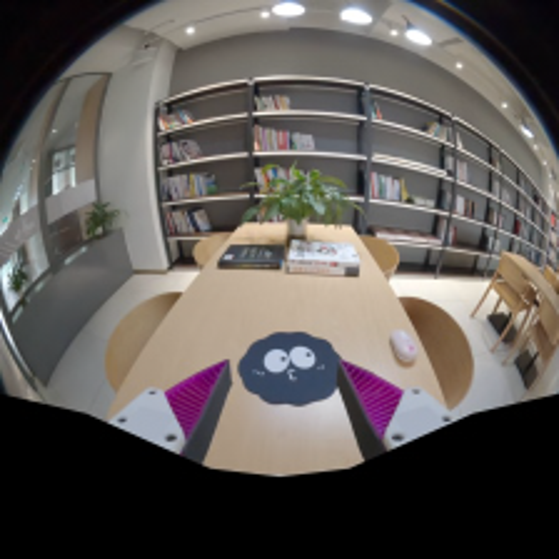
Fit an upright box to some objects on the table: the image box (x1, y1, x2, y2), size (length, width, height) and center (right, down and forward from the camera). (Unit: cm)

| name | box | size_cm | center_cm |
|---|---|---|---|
| white computer mouse | [389, 329, 417, 362] | [9.3, 4.6, 3.6] | [28.8, 16.0, 43.8] |

